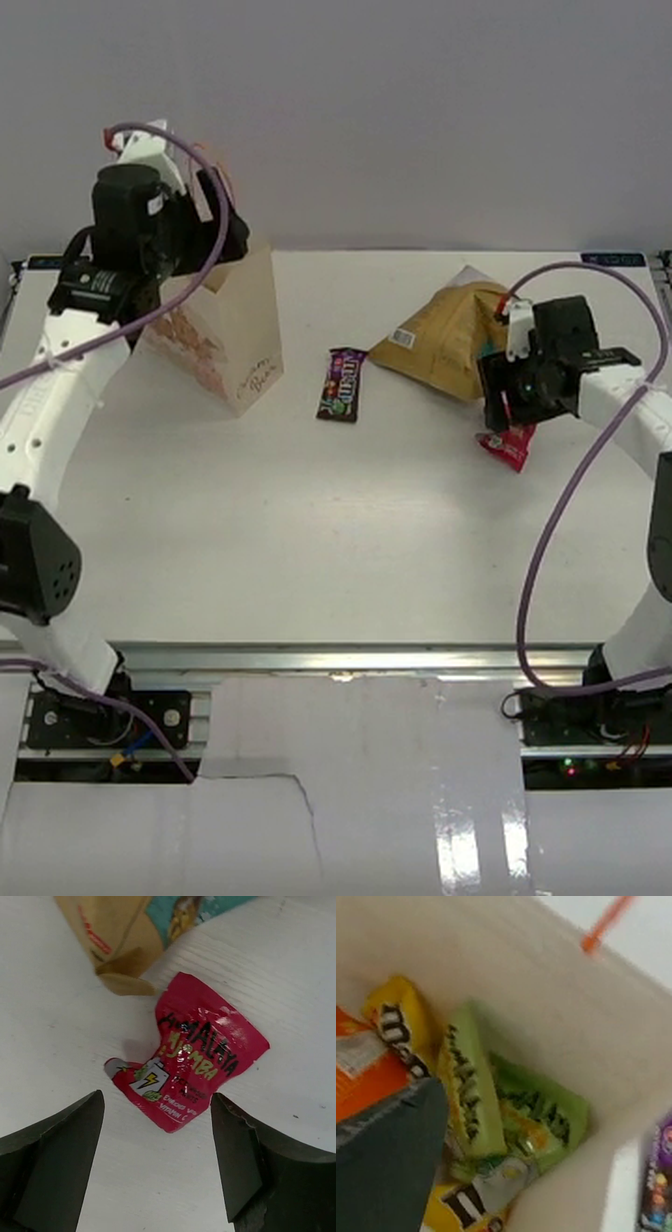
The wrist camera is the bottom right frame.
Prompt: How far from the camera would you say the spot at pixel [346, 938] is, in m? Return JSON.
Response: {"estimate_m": 0.349}

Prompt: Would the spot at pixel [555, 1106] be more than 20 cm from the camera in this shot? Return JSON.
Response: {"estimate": true}

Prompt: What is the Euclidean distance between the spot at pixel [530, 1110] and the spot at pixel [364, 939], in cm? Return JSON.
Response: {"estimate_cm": 13.6}

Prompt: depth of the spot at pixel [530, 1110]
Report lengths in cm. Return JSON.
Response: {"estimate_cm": 35.9}

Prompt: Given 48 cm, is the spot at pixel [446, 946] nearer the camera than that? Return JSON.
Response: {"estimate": true}

